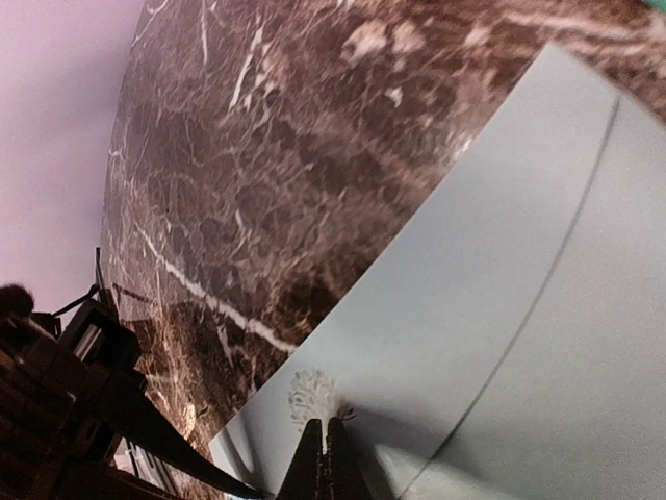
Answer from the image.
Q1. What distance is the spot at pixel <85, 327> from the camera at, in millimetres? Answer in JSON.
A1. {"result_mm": 119}

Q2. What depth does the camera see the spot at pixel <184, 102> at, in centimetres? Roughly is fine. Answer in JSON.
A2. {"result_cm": 20}

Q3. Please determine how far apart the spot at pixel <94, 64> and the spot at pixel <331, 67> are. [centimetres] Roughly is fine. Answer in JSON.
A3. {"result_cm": 50}

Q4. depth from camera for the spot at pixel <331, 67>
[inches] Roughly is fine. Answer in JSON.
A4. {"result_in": 4}

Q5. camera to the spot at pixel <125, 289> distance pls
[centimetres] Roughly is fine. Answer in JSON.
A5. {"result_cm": 33}

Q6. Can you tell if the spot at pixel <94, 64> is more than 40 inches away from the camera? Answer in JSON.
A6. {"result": false}

